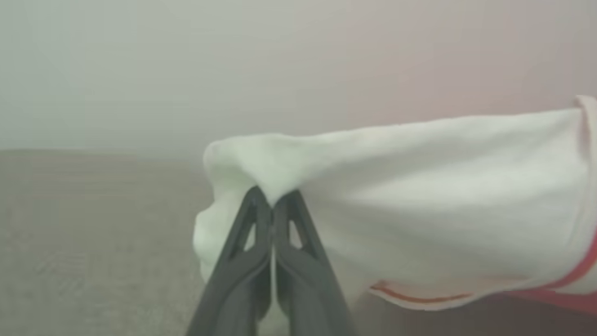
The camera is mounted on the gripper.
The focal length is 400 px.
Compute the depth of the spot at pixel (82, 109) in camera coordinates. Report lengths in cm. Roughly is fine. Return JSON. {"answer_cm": 52}
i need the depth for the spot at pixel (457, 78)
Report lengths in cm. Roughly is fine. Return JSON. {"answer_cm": 45}
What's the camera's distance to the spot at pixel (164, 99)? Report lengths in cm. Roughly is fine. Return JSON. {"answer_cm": 50}
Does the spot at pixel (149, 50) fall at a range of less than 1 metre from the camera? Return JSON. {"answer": true}
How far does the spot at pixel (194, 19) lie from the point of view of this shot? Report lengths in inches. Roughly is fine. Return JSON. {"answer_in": 18}
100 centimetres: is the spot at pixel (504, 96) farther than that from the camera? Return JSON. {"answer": false}
